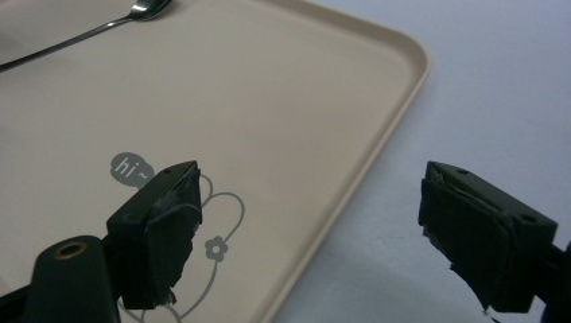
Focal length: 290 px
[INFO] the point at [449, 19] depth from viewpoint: 23.3cm
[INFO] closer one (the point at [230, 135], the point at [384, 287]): the point at [384, 287]
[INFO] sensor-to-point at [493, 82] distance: 19.5cm
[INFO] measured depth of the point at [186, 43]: 23.2cm
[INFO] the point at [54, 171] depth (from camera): 17.5cm
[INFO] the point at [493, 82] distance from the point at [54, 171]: 28.6cm
